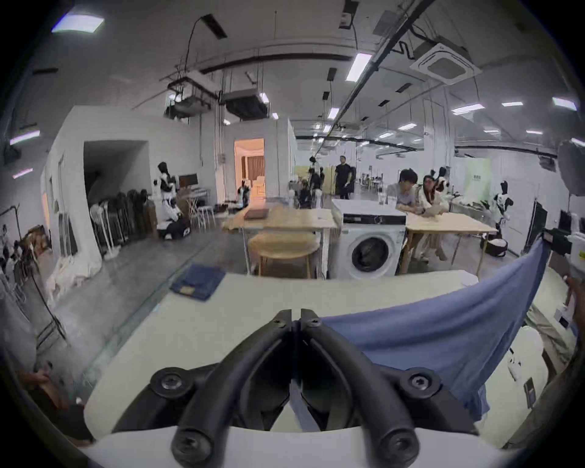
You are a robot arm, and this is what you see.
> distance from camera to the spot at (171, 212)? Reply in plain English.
Seen from the camera, the spot at (171, 212) lies at a depth of 2.901 metres.
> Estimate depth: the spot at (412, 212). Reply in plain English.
The z-distance from the camera to the spot at (412, 212) is 1.767 metres.
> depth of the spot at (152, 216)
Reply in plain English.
The estimated depth of the spot at (152, 216) from the camera is 3.458 metres.
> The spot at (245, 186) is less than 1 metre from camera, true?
No
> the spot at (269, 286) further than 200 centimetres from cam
No
